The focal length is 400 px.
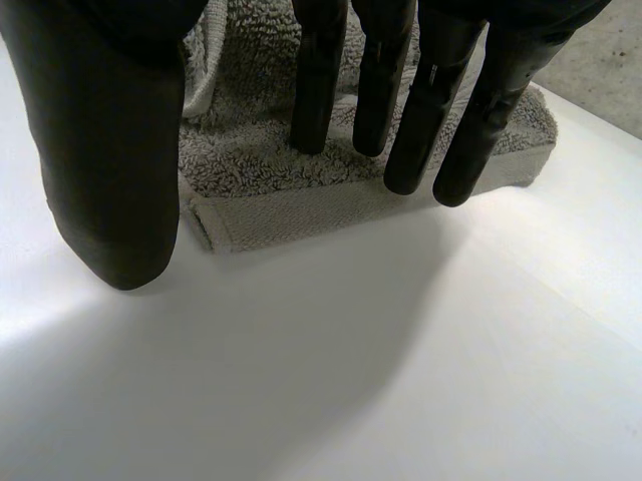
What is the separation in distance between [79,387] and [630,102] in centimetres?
69.4

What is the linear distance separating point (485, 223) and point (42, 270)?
16.7 cm

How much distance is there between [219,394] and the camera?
0.091 metres

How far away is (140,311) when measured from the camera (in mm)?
98

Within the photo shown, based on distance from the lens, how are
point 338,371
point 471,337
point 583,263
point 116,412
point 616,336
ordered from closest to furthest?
point 116,412
point 338,371
point 471,337
point 616,336
point 583,263

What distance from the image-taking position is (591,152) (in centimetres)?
35.9

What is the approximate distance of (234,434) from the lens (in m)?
0.087

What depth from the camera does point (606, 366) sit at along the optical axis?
135 mm

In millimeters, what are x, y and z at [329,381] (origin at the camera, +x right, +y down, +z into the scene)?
(3, 37, 101)

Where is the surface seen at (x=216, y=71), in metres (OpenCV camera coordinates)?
(-0.035, -0.057, 0.134)

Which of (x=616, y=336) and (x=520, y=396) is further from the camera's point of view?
(x=616, y=336)

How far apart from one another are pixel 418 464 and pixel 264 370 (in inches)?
1.68

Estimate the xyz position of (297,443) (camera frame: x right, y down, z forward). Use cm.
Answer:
(-0.5, 4.7, 8.9)

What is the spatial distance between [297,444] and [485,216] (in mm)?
139

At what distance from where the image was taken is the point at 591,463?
10.5 centimetres

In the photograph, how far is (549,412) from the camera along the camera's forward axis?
0.113 m

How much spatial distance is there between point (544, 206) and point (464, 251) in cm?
9.4

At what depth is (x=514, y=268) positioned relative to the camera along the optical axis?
16.0 cm

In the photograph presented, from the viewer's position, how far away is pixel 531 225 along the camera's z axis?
0.194 m

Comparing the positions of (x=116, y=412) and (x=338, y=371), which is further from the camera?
(x=338, y=371)

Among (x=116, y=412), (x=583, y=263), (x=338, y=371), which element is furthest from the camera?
(x=583, y=263)

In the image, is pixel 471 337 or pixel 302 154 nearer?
pixel 471 337

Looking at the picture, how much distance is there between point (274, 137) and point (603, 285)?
0.160 metres
